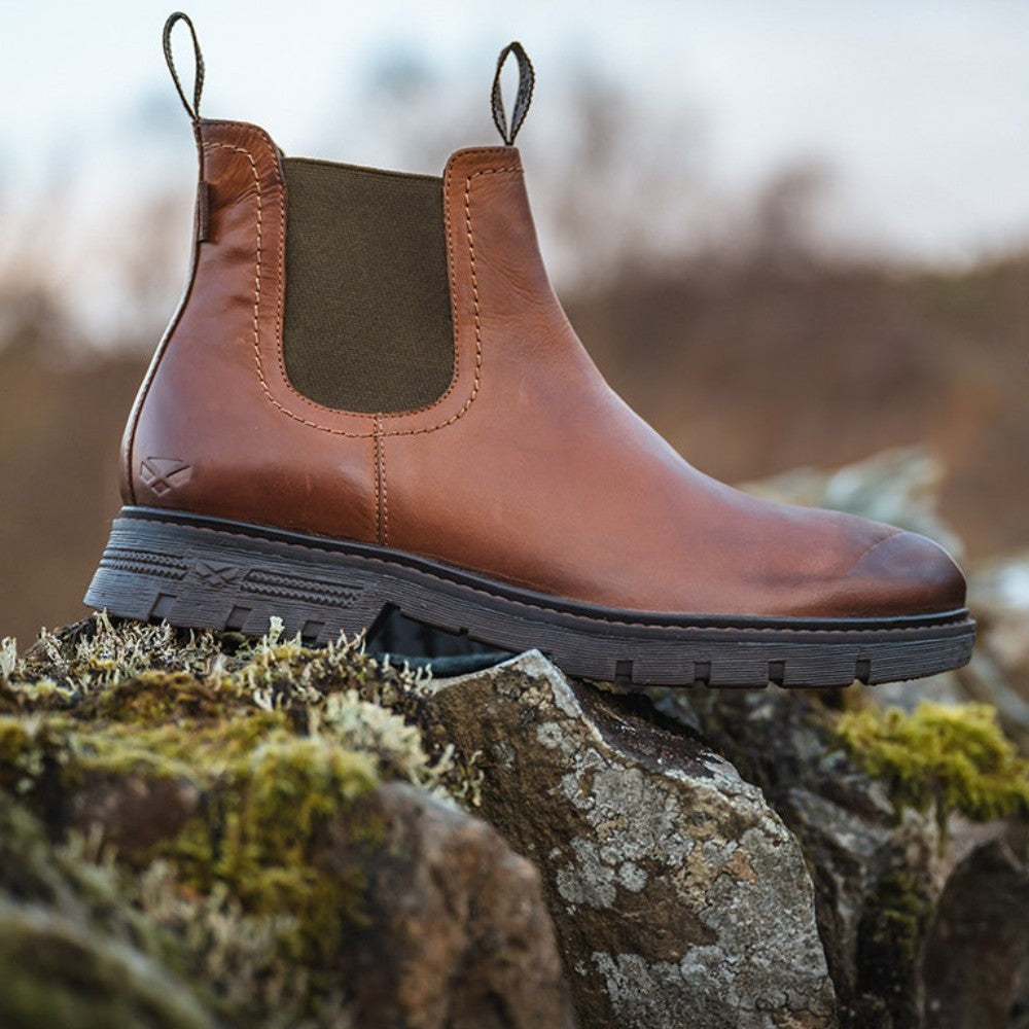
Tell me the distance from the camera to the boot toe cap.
The distance between the lens and the boot toe cap is 62.1cm.
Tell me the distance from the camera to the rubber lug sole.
The distance between the lens and the rubber lug sole is 60.3cm.
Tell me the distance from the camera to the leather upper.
The distance between the lens and the leather upper is 60.7cm.
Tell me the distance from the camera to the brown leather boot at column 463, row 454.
The distance between the lens and the brown leather boot at column 463, row 454 is 60.5cm.
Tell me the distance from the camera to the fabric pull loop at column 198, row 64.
The distance between the lens and the fabric pull loop at column 198, row 64 is 61.1cm.
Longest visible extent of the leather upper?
Based on the photo, the length of the leather upper is estimated at 28.5cm.
